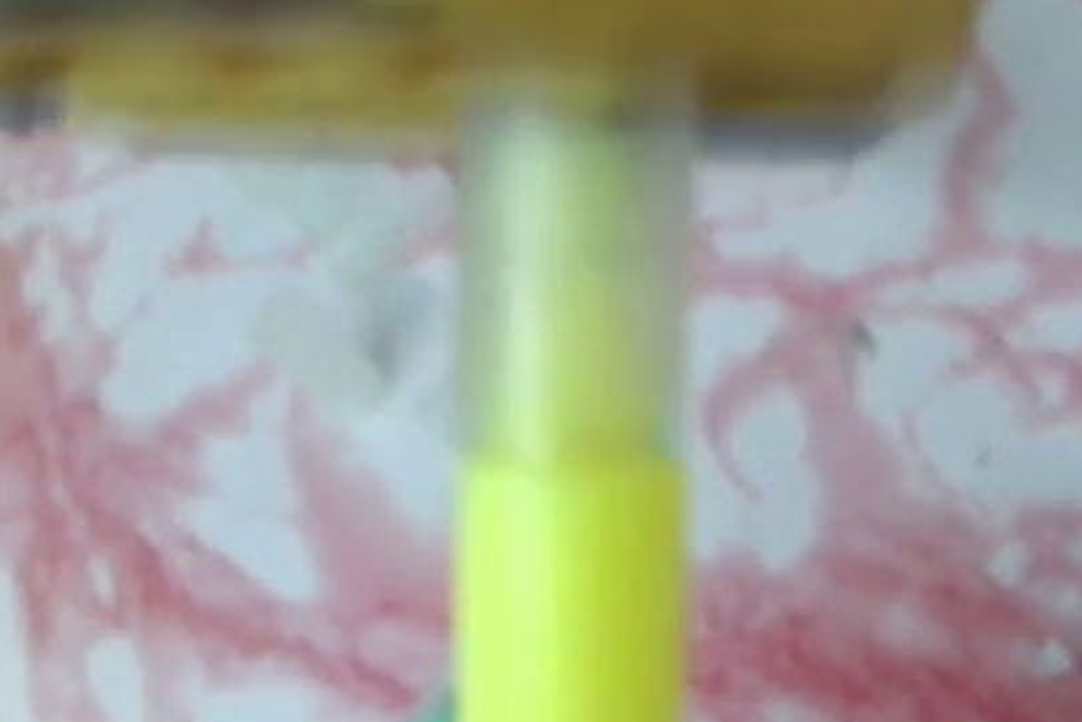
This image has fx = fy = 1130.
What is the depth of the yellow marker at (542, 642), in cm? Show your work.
Physical size ≈ 1.4 cm
Edge pixels: (457, 641), (681, 644)
Size in the image = √((681 - 457)² + (644 - 641)²) = 224 px
Distance from the camera = focal length · physical size / size in the image = 1130 · 1.4 / 224 = 7.1 cm
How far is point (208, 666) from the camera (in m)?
0.23
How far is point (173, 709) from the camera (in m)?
0.23
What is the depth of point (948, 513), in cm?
19.3
